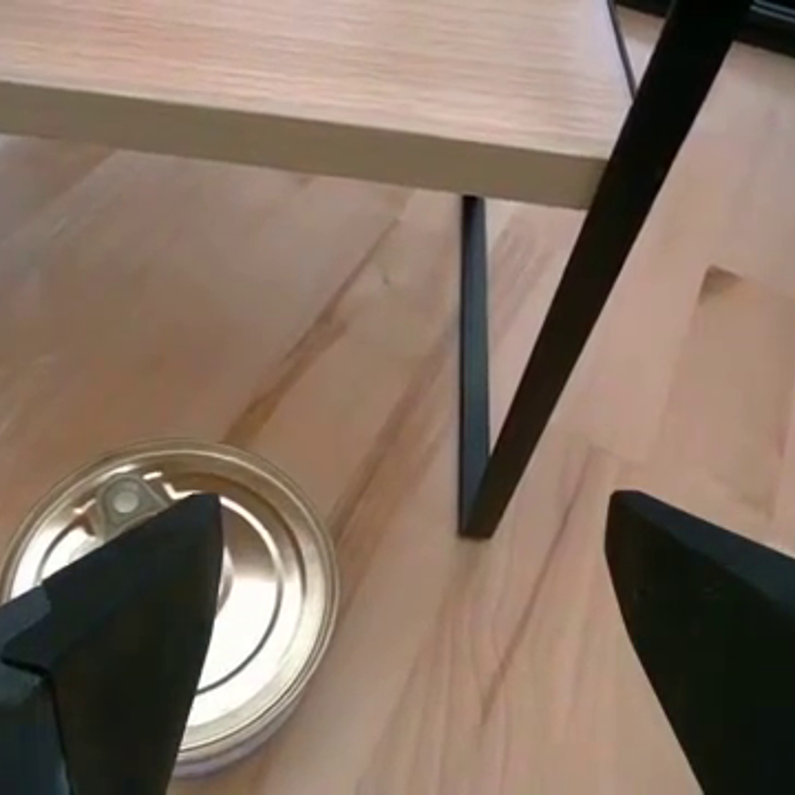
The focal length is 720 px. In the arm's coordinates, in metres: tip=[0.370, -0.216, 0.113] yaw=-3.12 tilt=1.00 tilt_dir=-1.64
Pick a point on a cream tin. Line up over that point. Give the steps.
Cream tin: at (266, 601)
Spot straight below the gripper: (315, 728)
Offset right in the picture ≈ -0.019 m
Offset up in the picture ≈ 0.022 m
Picture right, in the arm's axes = (cos(yaw), sin(yaw)) = (cos(-3.12), sin(-3.12)) = (-1.000, -0.022)
Picture up, in the arm's axes = (-sin(yaw), cos(yaw)) = (0.022, -1.000)
Move = offset right · picture right + offset up · picture up = -0.019 · (-1.000, -0.022) + 0.022 · (0.022, -1.000) = (0.019, -0.022) m
New position = tip + move = (0.370, -0.216) + (0.019, -0.022) = (0.389, -0.238) m
Distance to move = √(0.019² + (-0.022)²) = 0.029 m
Lined up already (within 0.02 m)? 0.029 ≥ 0.02, so no
